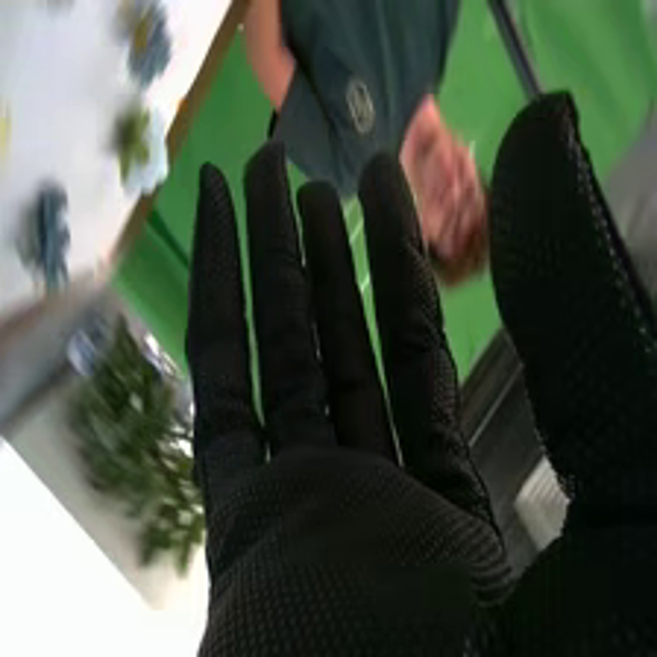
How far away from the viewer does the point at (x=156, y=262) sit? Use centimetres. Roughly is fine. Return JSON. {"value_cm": 124}
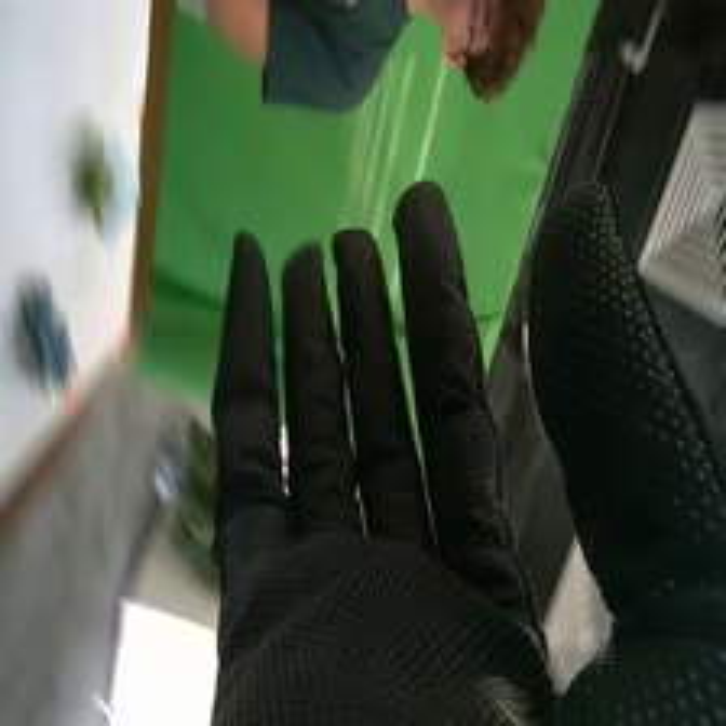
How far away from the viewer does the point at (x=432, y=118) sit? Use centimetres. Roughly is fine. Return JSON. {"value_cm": 131}
